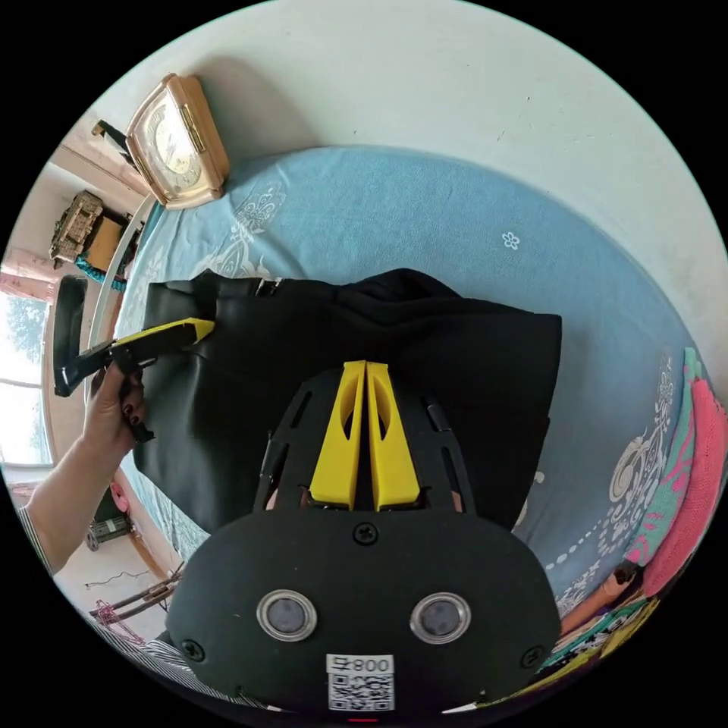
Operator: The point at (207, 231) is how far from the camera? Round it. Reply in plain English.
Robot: Looks like 16 inches.
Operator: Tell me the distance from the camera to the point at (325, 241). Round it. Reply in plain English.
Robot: Somewhere near 13 inches.
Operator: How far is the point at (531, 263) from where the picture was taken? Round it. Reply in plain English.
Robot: The point at (531, 263) sits about 10 inches away.
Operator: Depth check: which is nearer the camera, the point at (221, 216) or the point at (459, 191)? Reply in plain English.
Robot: I'd say the point at (459, 191).
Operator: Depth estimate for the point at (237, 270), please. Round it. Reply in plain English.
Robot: About 15 inches from the camera.
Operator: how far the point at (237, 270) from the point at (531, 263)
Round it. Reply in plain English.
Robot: approx 21 inches
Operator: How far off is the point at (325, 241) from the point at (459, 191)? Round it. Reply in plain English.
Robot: Roughly 10 inches in a straight line.
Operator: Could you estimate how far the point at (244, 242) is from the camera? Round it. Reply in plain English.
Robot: Approximately 15 inches.
